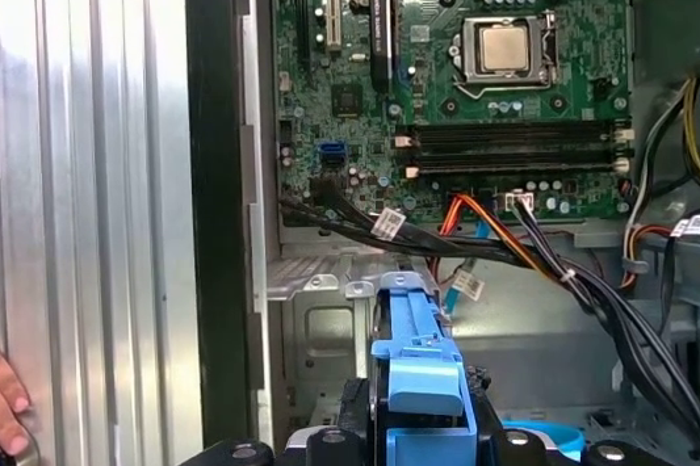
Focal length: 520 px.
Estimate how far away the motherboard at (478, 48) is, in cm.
36.2
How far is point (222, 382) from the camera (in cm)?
20.5
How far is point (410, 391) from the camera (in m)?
0.12
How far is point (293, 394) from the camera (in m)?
0.37
